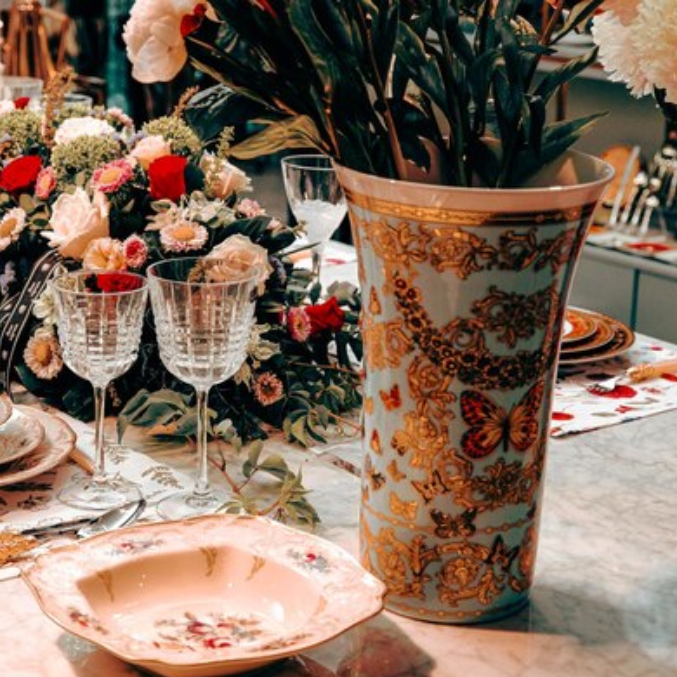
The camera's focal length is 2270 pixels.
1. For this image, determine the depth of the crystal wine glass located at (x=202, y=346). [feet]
6.1
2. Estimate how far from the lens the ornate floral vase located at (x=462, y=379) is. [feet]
5.4
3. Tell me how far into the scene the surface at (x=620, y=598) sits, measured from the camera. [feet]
5.8
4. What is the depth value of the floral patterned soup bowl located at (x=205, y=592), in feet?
5.6
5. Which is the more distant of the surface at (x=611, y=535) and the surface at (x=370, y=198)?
surface at (x=611, y=535)
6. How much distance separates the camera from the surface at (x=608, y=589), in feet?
5.8
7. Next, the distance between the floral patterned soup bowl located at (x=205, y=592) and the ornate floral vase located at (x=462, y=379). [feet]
0.8
